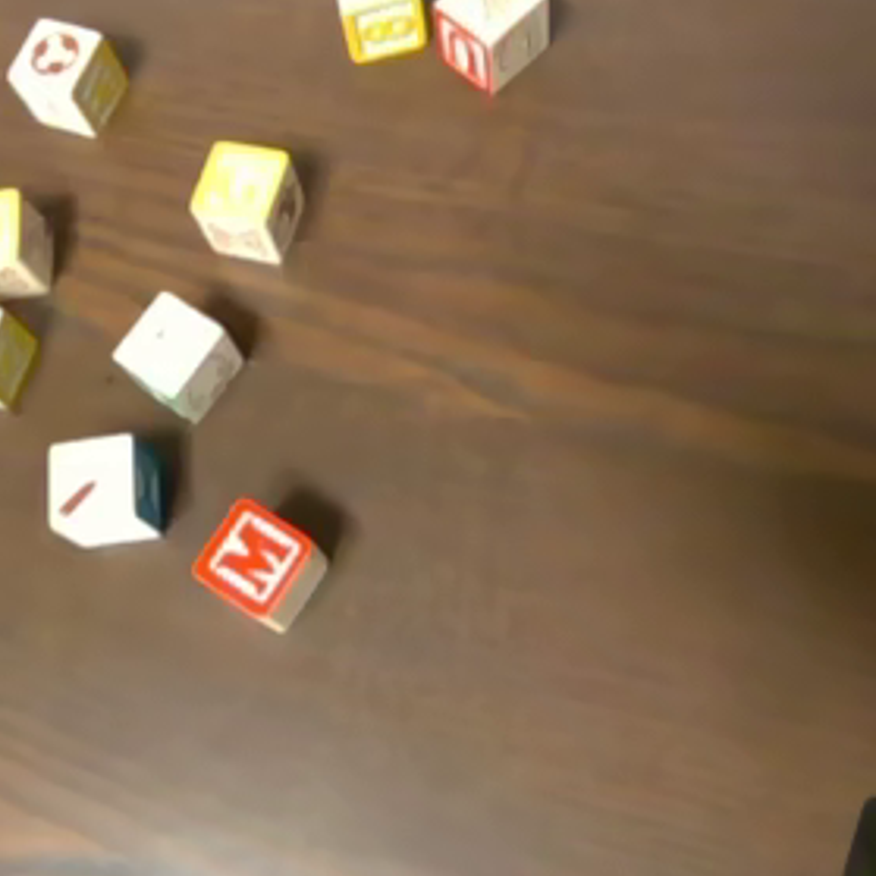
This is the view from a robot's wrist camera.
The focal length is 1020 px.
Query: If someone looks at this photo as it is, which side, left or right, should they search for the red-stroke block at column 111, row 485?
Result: left
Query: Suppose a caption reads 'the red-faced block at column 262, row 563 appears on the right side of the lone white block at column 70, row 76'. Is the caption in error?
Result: no
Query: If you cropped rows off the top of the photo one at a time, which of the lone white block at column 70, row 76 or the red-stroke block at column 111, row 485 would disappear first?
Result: the lone white block
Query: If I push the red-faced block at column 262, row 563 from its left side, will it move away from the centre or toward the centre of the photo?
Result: toward the centre
